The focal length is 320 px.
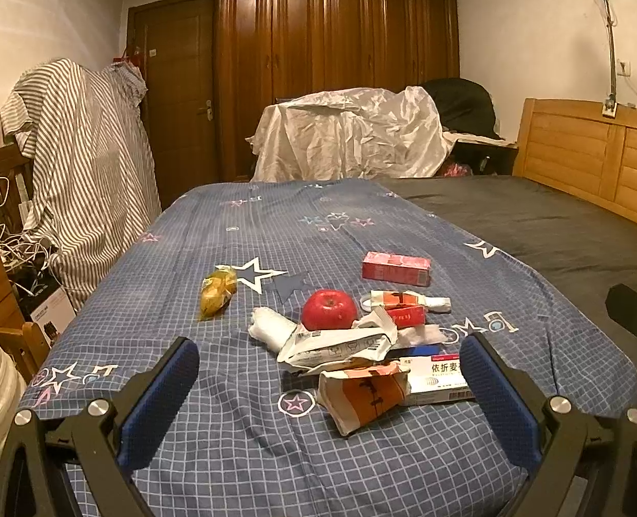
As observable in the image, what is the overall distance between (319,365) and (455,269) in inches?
16.97

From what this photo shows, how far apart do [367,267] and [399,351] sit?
0.261 m

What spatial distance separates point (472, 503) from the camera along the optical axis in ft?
0.626

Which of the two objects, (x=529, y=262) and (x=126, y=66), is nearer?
(x=529, y=262)

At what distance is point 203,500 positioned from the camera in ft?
0.653

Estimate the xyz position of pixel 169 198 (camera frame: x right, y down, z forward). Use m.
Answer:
(-1.322, -0.527, 2.542)

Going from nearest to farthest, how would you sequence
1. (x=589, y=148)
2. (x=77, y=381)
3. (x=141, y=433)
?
(x=141, y=433), (x=77, y=381), (x=589, y=148)

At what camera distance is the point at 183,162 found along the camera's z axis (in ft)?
8.110

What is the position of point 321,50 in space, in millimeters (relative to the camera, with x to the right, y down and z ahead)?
(11, -1481, 1895)

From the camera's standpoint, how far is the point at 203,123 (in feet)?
7.862

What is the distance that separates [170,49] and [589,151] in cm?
308.3

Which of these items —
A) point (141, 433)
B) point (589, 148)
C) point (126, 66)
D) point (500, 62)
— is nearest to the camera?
point (141, 433)

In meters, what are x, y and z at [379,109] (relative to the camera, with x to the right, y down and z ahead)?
(0.370, -0.923, 1.772)

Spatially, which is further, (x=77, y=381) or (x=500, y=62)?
(x=500, y=62)

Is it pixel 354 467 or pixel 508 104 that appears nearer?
pixel 354 467

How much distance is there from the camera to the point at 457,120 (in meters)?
1.719

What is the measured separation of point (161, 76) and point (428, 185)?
2353 mm

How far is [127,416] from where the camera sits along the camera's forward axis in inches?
2.56

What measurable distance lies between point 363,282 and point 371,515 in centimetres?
43.5

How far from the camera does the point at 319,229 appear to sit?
33.56 inches

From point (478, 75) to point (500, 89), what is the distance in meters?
0.292

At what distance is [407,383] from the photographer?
0.305 m

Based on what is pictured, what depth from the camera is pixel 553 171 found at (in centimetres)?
134.7
